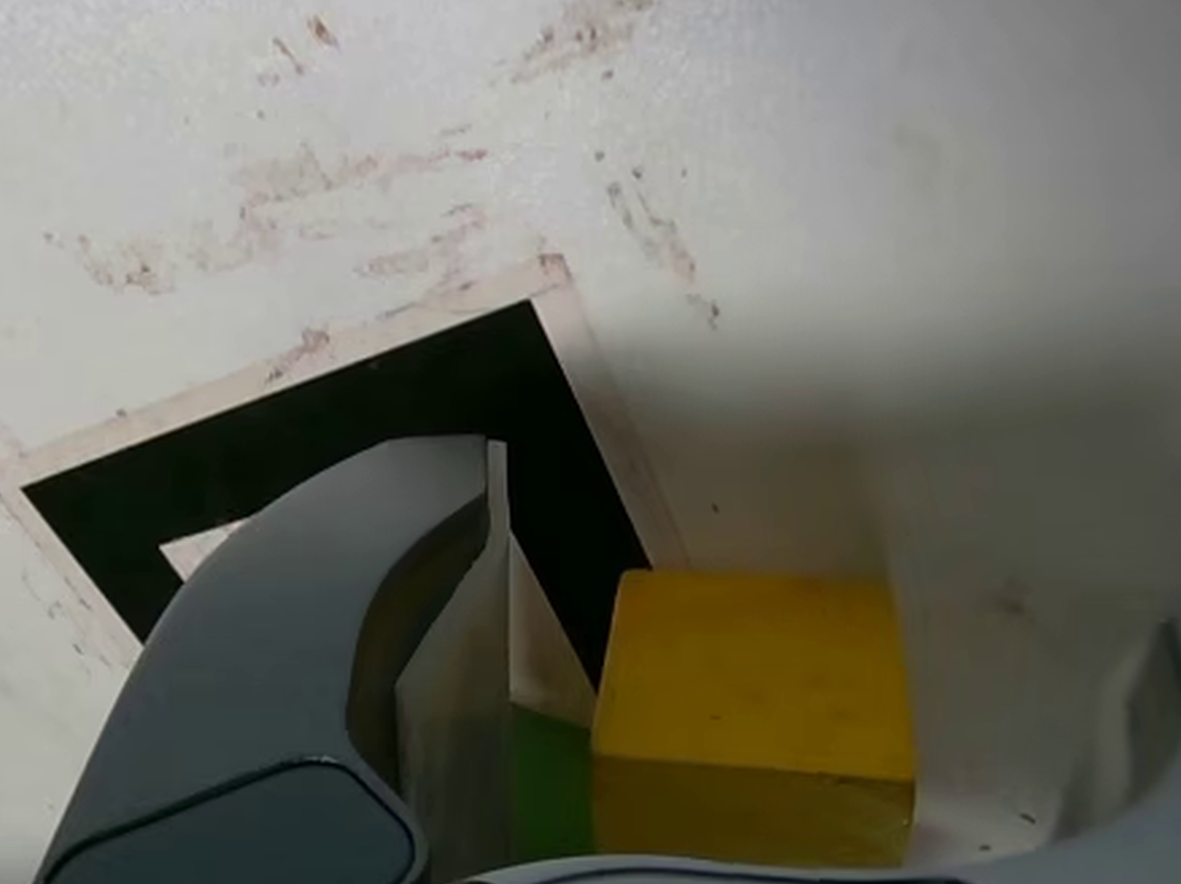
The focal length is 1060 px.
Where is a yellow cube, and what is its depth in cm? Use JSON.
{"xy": [753, 715], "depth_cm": 13.7}
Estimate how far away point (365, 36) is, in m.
0.124
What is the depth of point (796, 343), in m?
0.136
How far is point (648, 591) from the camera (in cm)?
15.8
